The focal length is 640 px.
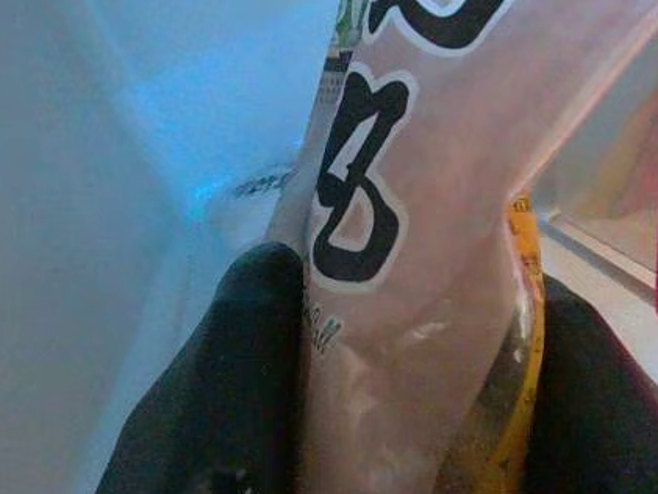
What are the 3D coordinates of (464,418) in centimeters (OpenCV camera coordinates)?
(1.3, 1.7, 6.3)

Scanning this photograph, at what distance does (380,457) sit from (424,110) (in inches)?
1.38

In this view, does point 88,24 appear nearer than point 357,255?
No

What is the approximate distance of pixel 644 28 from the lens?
57 millimetres

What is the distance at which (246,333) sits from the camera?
69 mm

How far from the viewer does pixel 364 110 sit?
70mm

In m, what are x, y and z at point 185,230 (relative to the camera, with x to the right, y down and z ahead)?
(-0.074, -0.009, 0.329)

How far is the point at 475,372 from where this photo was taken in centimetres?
6.2

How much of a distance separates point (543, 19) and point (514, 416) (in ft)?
0.128

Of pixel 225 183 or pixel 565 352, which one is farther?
pixel 225 183

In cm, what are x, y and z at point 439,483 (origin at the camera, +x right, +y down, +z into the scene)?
(1.1, 2.4, 6.4)

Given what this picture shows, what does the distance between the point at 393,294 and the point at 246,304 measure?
0.74 inches

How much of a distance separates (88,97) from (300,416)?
26.2 cm

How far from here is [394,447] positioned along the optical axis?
0.211 feet

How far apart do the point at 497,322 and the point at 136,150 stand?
0.283 meters

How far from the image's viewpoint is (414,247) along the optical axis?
2.44 inches

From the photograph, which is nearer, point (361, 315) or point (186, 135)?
point (361, 315)

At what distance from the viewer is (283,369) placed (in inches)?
2.64

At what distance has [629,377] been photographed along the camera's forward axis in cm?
6.2

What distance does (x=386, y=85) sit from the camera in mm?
68
